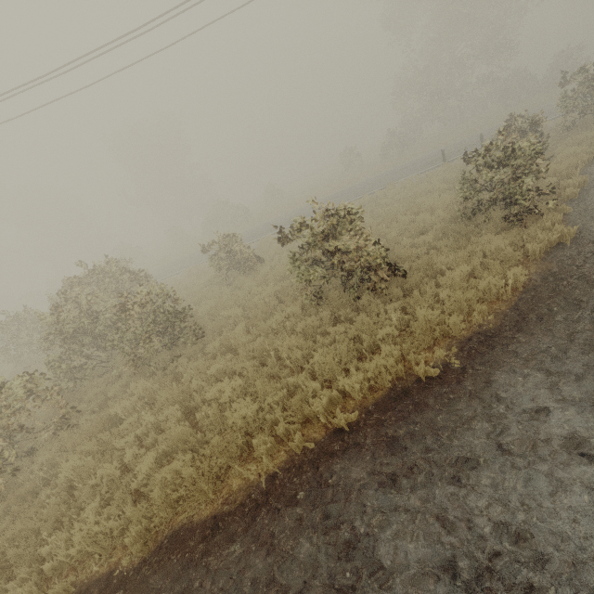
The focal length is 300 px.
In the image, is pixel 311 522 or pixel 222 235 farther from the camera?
pixel 222 235

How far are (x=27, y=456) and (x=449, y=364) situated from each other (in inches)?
394

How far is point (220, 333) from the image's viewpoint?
389 inches

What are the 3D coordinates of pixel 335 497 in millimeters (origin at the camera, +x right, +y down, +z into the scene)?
(536, 2786, 4137)

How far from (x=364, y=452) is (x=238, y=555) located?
2.17 meters

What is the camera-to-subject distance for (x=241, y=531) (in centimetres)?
420

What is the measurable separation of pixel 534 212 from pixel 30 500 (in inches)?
540

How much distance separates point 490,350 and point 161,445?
261 inches

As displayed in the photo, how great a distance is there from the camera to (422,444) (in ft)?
14.1

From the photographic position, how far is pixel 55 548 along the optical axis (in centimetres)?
491

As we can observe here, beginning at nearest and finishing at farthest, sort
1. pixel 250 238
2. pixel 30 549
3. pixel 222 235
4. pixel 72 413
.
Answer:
pixel 30 549, pixel 72 413, pixel 222 235, pixel 250 238

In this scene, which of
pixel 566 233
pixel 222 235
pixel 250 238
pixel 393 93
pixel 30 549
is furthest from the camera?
pixel 393 93

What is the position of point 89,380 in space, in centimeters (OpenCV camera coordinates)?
(-671, 272, 961)

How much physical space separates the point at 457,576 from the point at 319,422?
267 centimetres

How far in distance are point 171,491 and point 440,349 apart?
5233 millimetres

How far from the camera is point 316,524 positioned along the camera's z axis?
3922 millimetres

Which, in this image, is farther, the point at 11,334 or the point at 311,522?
the point at 11,334

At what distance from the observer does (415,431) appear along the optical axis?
453cm

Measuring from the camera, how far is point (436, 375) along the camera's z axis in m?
5.25

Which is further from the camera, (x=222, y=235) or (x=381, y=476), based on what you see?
(x=222, y=235)

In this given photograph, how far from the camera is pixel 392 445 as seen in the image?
4457 millimetres
